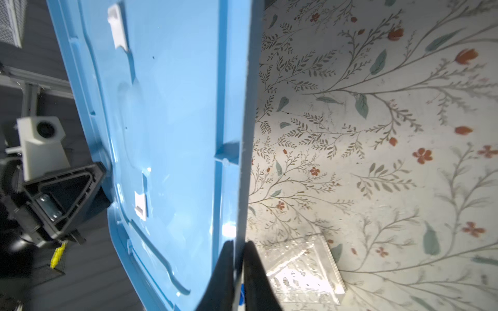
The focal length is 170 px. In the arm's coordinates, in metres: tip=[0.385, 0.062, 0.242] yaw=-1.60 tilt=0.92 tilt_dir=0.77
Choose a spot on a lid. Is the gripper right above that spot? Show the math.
Lid: pixel (167, 121)
Spot straight below the gripper: (342, 200)
Gap right in the picture ≈ -0.043 m
Gap up in the picture ≈ 0.072 m
Picture right, in the arm's axes = (cos(yaw), sin(yaw)) = (cos(-1.60), sin(-1.60)) = (-0.029, -1.000)
Picture up, in the arm's axes = (-sin(yaw), cos(yaw)) = (1.000, -0.029)
Move = gap right · picture right + gap up · picture up = -0.043 · (-0.029, -1.000) + 0.072 · (1.000, -0.029) = (0.073, 0.041) m
Goal = tip + move = (0.385, 0.062) + (0.073, 0.041) = (0.458, 0.103) m
Length of the move = √(0.073² + 0.041²) = 0.084 m
Lined up (within 0.02 m)? 0.084 ≥ 0.02, so no
